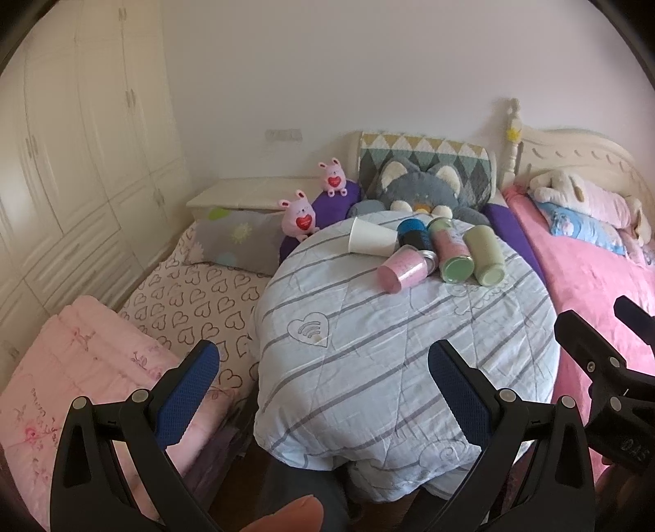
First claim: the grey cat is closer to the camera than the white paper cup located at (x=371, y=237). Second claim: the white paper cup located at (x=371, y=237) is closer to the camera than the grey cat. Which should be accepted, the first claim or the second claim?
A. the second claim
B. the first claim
A.
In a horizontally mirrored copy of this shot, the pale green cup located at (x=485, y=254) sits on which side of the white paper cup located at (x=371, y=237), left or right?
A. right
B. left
B.
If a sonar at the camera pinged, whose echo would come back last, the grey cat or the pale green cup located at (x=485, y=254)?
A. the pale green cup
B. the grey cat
B.
